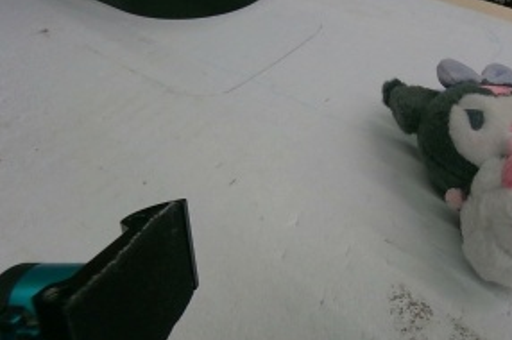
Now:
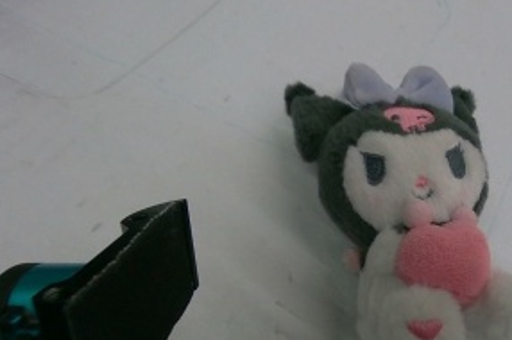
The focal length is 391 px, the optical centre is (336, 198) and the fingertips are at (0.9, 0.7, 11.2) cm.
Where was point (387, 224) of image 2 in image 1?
[489, 157]
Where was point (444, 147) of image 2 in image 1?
out of view
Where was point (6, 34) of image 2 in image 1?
[153, 55]
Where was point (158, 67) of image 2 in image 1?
[271, 77]
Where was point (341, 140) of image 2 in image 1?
[444, 103]
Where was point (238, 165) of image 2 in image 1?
[343, 144]
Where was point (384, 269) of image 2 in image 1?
[492, 184]
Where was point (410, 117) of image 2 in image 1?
[497, 88]
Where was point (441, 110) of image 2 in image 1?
out of view
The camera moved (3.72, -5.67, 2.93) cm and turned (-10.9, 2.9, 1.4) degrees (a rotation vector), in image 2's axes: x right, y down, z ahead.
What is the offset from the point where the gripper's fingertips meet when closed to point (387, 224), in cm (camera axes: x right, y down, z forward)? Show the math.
Match in image 1: (489, 157)
Lens distortion: small
Without the rotation = (489, 157) rotated by (10.9, -2.9, -1.4) degrees = (470, 77)
Disparity in y = 77 - 224 = -147 px
Pixels from centre = 77 - 198 = -121 px
Depth = (focal length * move down - pixels from centre * move ahead) / disparity = (391 * (-5.67) - (-121) * 2.93) / (-147) = (-2216.97 - (-354.53)) / (-147) = -1862.44 / (-147) = 12.7 cm
Right of the camera = (x - centre x) * depth / focal length = (387 - 336) * 12.7 / 391 = 1.7 cm
Down from the camera = (y - centre y) * depth / focal length = (224 - 198) * 12.7 / 391 = 0.8 cm
From the fingertips = (right, down, depth) - fingertips = (1.7, 0.8, 12.7) - (0.9, 0.7, 11.2) = (0.8, 0.1, 1.5) cm
Between the fingers? maybe
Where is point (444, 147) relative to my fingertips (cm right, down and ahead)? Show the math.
Match in image 1: out of view, so can't triangulate
Depth ≈ 13.2 cm
Right of the camera = (x - centre x) * depth / focal length = (444 - 336) * 13.2 / 391 = 3.6 cm
Down from the camera = (y - centre y) * depth / focal length = (147 - 198) * 13.2 / 391 = -1.7 cm
From the fingertips = (right, down, depth) - fingertips = (3.6, -1.7, 13.2) - (0.9, 0.7, 11.2) = (2.7, -2.4, 2.0) cm
Between the fingers? no
